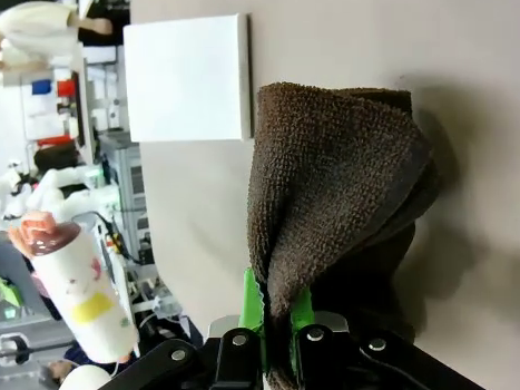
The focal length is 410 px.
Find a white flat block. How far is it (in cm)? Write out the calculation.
Position in the image: (187, 78)
Endpoints: (185, 21), (189, 141)
Apparent size = √((189 − 185)² + (141 − 21)²) = 120 px
Real size ≈ 10.7 cm
Distance from the camera = focal length × real size ÷ apparent size = 410 × 10.7 ÷ 120 = 36.6 cm
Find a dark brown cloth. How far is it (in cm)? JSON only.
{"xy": [335, 181], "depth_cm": 12.5}
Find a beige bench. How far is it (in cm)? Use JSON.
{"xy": [484, 18], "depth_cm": 14.9}
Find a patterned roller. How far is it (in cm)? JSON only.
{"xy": [81, 291], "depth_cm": 25.1}
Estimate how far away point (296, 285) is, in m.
0.122
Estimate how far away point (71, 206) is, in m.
1.905
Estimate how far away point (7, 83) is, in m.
3.966
